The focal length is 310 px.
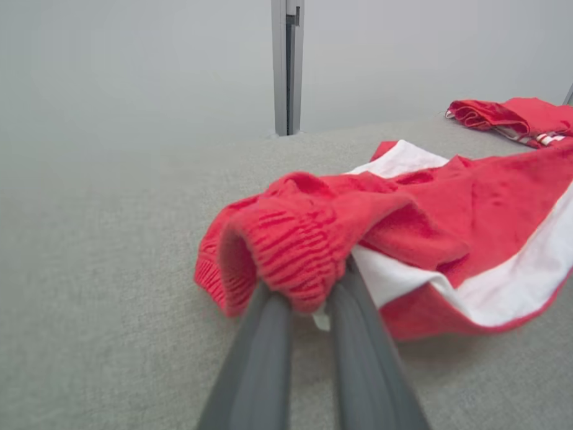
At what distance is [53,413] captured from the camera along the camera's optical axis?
0.520ft

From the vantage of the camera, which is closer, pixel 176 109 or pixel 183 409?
pixel 183 409

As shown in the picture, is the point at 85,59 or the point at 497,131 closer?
the point at 497,131

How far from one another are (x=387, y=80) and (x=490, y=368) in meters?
0.74

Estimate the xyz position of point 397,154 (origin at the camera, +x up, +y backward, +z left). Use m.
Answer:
(0.054, -0.264, -0.099)

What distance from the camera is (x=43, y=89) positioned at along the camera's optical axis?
21.77 inches

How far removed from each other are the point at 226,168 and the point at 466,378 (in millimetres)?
285

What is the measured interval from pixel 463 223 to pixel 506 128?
0.34 meters

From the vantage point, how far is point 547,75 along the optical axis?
2.943ft

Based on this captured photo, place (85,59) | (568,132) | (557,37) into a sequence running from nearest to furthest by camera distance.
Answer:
(568,132), (85,59), (557,37)

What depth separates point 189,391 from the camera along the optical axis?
165mm

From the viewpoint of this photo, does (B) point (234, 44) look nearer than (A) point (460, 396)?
No

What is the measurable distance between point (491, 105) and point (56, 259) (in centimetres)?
54.9

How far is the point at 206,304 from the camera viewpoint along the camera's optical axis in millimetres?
202

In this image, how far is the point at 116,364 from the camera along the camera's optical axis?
17.5 centimetres

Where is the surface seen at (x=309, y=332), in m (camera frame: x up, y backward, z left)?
(-0.070, -0.183, -0.014)

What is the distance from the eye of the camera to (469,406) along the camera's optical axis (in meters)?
0.15

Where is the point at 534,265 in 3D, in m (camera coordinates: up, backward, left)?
(-0.027, -0.145, -0.128)

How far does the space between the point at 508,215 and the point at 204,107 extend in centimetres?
61.3

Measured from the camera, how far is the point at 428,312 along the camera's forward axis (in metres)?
0.12

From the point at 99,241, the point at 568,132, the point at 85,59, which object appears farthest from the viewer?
the point at 85,59

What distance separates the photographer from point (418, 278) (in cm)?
11.4
